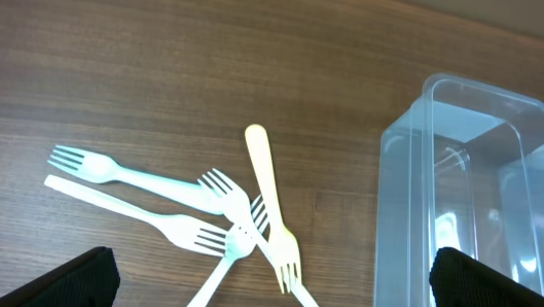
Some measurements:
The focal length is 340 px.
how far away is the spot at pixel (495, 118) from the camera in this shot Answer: It's about 32.0 centimetres away.
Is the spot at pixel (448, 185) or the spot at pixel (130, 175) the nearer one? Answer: The spot at pixel (130, 175) is closer to the camera.
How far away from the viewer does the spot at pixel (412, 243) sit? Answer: The depth is 26.2 centimetres.
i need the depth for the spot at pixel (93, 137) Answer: It's roughly 31.1 centimetres from the lens.
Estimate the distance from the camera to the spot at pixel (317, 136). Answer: The depth is 35.6 centimetres.
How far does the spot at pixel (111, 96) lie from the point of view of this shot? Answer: It's 32.8 centimetres away.
